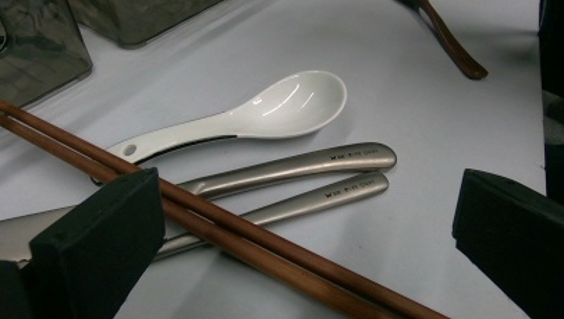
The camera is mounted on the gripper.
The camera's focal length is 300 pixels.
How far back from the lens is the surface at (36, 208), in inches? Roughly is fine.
5
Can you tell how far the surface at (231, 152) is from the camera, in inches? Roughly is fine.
6
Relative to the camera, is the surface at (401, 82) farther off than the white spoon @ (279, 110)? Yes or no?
yes
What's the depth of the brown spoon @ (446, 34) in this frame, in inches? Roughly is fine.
10
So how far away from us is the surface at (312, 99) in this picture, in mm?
171
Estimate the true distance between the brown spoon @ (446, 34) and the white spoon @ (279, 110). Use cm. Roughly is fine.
19
